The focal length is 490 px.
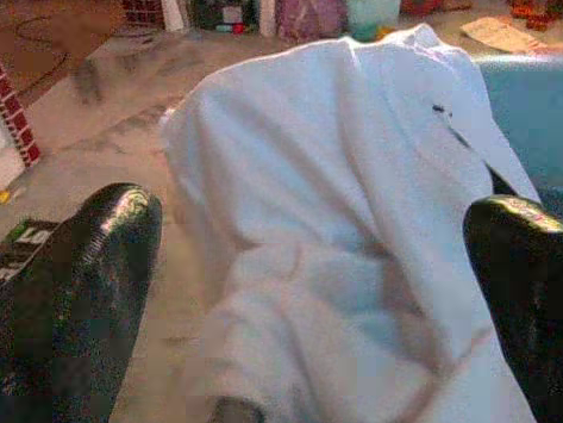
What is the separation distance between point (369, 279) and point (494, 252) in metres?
0.171

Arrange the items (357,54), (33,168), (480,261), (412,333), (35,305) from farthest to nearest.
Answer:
1. (33,168)
2. (357,54)
3. (412,333)
4. (480,261)
5. (35,305)

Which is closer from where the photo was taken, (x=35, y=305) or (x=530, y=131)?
(x=35, y=305)

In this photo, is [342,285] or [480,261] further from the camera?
[342,285]

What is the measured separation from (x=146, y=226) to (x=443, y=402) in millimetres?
137

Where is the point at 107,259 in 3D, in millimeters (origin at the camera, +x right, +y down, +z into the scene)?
(-27, 7, 75)

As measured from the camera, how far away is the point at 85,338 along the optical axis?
6.8 centimetres

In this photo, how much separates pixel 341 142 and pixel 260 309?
112 mm

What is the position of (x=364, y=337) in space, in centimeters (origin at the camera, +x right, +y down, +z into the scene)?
(4.1, 6.2, 23.8)

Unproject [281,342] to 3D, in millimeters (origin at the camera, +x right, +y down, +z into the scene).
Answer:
(0, 63, 234)

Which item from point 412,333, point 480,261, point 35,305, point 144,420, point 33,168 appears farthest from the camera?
point 33,168

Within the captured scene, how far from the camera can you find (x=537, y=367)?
0.076 meters

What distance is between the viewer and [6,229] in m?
1.136

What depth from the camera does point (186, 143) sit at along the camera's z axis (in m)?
0.347

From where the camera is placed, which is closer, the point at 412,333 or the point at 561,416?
the point at 561,416

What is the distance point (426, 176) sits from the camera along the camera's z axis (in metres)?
0.267

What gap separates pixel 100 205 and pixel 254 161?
0.737 ft

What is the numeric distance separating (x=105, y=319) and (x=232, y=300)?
0.184 meters

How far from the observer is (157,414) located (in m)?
0.837

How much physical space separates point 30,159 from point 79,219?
138.1cm

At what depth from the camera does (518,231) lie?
82 millimetres

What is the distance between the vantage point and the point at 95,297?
7.0 cm

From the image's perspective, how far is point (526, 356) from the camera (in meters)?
0.079
